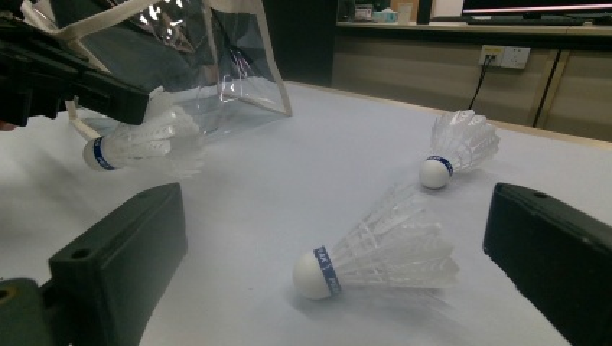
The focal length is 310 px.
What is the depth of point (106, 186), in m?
0.29
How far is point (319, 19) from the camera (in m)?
1.29
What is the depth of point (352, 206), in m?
0.26
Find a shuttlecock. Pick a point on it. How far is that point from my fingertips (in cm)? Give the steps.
Where the fingertips would meet: at (330, 190), depth ≈ 11.2 cm
Shuttlecock: at (464, 137), depth ≈ 28.1 cm
Forward = object depth − fingertip depth = 28.1 − 11.2 = 16.9 cm
Right of the fingertips ≈ 13.4 cm
Down from the fingertips ≈ -3.8 cm
Total distance = √(forward² + right² + down²) = √(16.9² + 13.4² + (-3.8)²) = 21.9 cm
